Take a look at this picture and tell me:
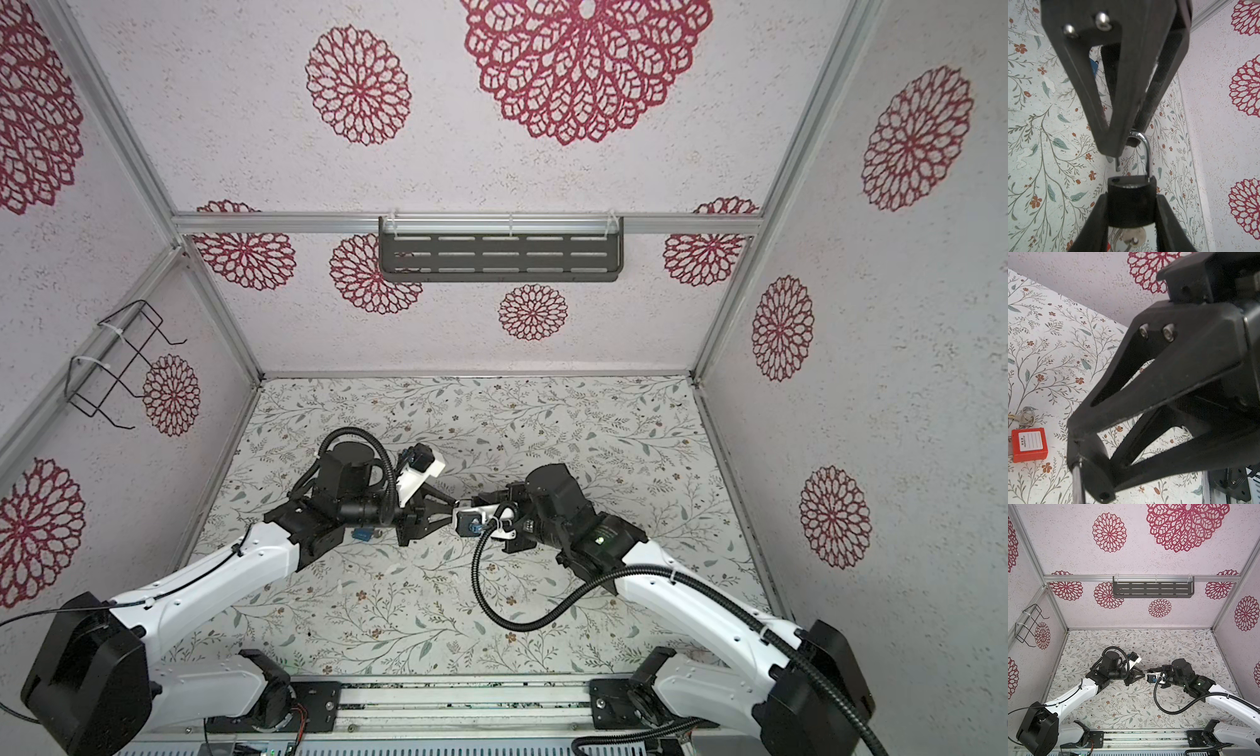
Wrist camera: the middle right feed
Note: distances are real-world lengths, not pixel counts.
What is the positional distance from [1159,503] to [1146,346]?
0.277 metres

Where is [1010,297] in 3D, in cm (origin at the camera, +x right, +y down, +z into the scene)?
(-29.3, -17.7, 51.9)

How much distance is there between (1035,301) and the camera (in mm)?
552

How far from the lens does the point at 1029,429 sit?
0.301 meters

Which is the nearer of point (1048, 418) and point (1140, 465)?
point (1140, 465)

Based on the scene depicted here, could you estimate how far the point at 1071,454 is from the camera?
0.322ft

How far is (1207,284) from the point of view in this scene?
0.363ft

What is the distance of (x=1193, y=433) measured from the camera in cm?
14.1

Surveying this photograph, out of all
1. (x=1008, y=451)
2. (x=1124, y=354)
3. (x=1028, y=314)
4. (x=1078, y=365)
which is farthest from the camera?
(x=1028, y=314)

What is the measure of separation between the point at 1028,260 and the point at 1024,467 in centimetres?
59.5

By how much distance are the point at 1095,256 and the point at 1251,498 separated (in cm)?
61.5

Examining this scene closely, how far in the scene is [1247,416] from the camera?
0.123m

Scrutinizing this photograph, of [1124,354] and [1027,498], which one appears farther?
[1027,498]

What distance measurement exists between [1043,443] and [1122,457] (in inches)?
8.08

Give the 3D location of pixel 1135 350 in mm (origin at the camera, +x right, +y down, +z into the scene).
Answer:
(-1, -14, 135)

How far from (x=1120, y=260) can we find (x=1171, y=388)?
609 millimetres

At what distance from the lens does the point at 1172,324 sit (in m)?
0.111

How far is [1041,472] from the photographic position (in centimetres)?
28.5

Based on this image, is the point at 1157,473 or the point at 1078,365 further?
the point at 1078,365

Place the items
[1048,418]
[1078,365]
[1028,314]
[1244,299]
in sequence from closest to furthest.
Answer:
[1244,299] < [1048,418] < [1078,365] < [1028,314]

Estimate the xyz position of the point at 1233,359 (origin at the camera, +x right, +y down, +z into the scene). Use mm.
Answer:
(36, -6, 99)

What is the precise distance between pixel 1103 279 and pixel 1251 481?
563mm

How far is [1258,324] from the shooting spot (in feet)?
0.327
